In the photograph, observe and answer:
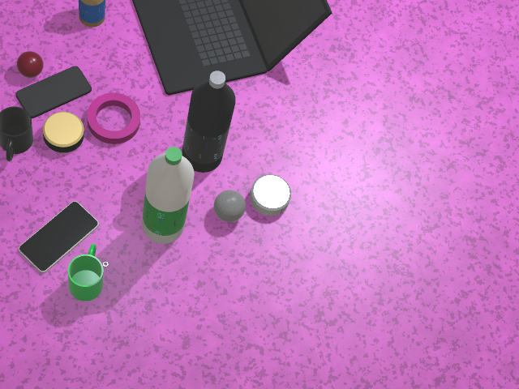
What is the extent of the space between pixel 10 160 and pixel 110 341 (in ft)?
1.414

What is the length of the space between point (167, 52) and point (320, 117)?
37.1cm

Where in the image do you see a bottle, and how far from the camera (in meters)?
(167, 196), 2.008 meters

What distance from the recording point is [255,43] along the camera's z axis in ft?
8.002

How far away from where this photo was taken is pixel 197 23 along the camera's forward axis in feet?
8.006

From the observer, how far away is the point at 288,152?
234.1 centimetres

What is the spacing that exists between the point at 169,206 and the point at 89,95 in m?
0.422

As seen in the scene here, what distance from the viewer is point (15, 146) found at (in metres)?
2.216

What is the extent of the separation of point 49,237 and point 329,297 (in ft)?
1.912

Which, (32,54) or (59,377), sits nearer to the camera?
(59,377)

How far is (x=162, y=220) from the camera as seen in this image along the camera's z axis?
82.78 inches

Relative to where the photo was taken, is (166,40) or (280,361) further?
(166,40)

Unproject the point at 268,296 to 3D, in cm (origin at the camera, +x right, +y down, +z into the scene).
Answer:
(1.7, 20.7, 218.9)

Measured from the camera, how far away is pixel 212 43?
2.422 m

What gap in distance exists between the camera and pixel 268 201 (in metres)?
2.243

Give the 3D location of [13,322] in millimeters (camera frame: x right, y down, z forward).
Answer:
(-478, 250, 2089)

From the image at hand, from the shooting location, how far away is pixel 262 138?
234.7cm

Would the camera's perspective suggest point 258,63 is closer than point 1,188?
No
